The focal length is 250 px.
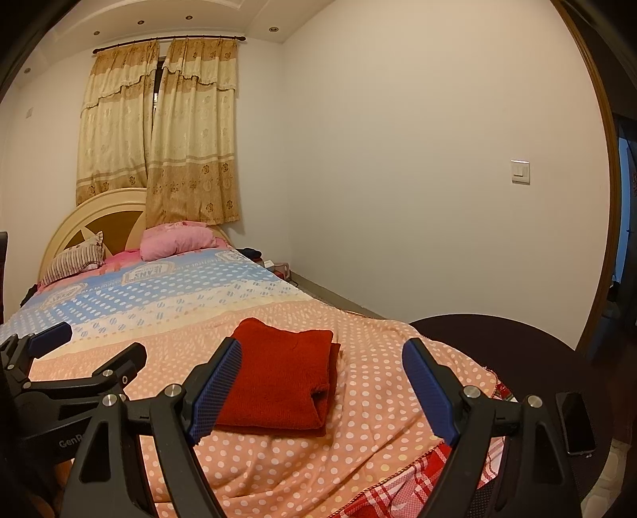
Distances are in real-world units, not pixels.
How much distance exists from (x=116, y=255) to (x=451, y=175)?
7.324 feet

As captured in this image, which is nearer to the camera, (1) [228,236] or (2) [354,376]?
(2) [354,376]

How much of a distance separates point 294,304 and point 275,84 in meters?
2.251

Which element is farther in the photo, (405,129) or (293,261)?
(293,261)

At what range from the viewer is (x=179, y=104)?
1399mm

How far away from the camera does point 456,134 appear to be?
90.8 cm

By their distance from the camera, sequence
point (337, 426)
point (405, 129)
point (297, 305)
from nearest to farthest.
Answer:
point (337, 426) → point (297, 305) → point (405, 129)

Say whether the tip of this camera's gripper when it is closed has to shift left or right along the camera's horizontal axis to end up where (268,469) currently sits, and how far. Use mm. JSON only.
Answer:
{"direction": "left", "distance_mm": 70}

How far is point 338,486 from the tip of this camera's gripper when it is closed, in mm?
231

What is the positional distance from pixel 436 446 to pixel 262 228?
2.149 meters

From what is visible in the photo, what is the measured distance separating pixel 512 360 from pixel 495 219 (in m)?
0.765

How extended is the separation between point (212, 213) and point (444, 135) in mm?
1728

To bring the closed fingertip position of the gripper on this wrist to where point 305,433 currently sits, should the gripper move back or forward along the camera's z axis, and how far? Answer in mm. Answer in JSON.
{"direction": "forward", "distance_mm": 155}

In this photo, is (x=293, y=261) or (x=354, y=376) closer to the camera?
(x=354, y=376)

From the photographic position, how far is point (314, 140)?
5.565 ft

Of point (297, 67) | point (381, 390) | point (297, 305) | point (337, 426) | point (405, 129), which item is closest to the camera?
point (337, 426)

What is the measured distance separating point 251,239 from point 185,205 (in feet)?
2.242

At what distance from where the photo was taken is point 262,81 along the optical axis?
5.739 feet

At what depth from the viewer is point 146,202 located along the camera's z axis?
147.5 centimetres

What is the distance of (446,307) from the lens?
119.0cm

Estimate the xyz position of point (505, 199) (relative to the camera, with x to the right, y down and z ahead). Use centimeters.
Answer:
(80.9, -33.6, 82.1)

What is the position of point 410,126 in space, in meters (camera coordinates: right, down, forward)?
(0.476, -0.797, 1.082)

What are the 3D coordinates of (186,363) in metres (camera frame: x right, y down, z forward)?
(-0.272, 0.177, 0.416)

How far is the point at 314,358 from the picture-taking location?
0.396 m

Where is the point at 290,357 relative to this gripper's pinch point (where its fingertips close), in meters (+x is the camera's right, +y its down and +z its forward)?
(-0.055, 0.101, 0.267)

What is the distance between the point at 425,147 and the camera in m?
1.059

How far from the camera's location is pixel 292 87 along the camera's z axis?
1.725 metres
